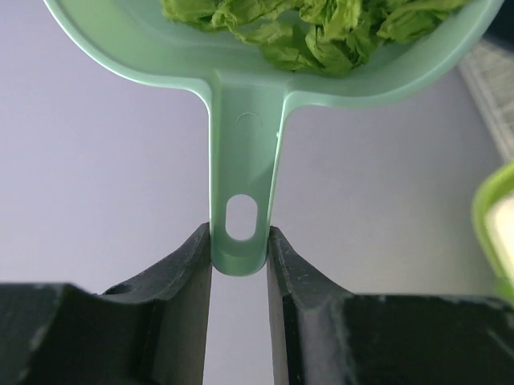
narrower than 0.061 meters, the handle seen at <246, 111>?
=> Yes.
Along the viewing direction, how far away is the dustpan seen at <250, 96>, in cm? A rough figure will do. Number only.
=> 11
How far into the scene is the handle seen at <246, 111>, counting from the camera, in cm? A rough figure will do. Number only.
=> 11
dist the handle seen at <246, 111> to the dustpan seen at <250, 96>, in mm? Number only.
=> 5
